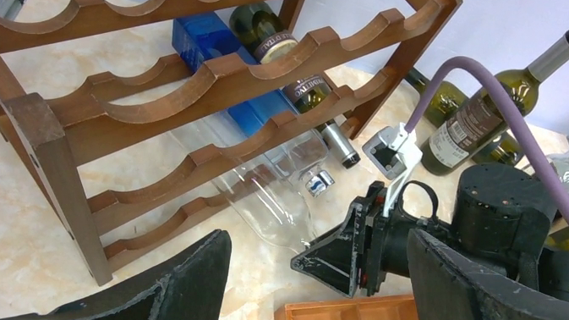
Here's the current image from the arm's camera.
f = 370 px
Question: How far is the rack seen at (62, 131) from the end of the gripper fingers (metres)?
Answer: Close to 0.136 m.

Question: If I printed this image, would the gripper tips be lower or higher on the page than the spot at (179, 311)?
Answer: The gripper tips are higher in the image.

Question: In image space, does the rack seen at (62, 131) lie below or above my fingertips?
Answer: The rack seen at (62, 131) appears above the fingertips in the photo.

